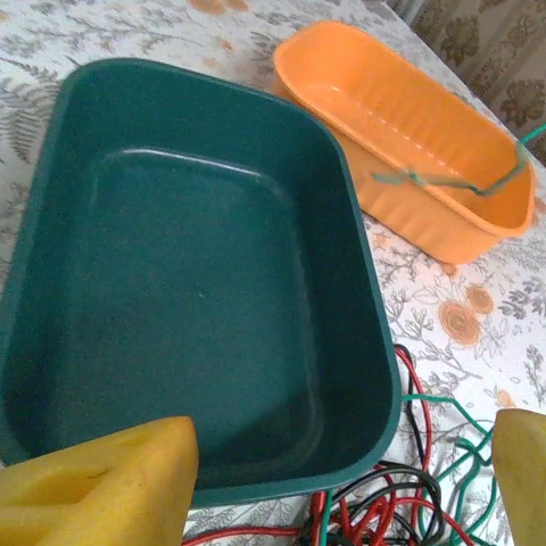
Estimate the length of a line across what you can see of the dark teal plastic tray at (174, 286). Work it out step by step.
True size ≈ 16.5 cm
Opposite edges: (15, 247), (390, 338)
Size in pixels = √((390 - 15)² + (338 - 247)²) = 386 px
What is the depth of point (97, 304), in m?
0.23
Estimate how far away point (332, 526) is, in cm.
21.2
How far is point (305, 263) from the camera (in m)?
0.30
